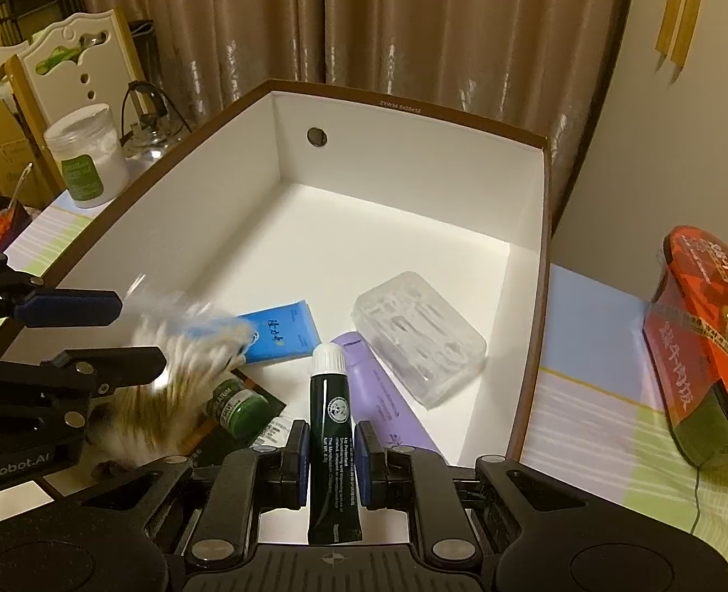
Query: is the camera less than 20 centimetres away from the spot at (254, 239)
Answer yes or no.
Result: no
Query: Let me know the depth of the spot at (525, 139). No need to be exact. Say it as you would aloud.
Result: twenty-eight centimetres
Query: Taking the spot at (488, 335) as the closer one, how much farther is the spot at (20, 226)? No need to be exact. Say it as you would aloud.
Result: forty-three centimetres
